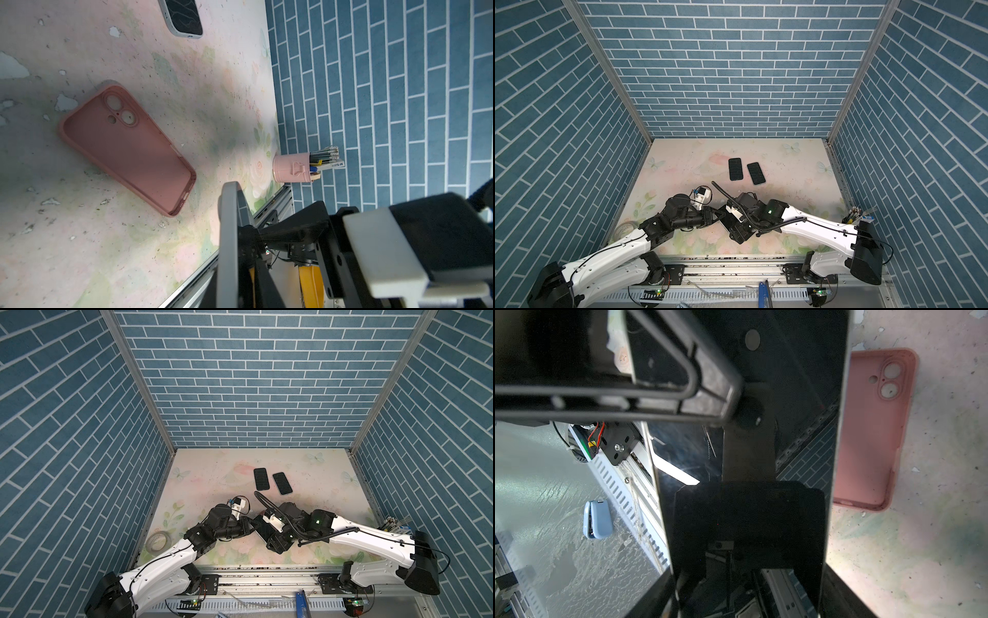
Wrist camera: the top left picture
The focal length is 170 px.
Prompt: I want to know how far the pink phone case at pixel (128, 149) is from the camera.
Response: 19.4 cm

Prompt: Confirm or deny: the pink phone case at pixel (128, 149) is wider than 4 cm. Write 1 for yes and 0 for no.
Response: 1

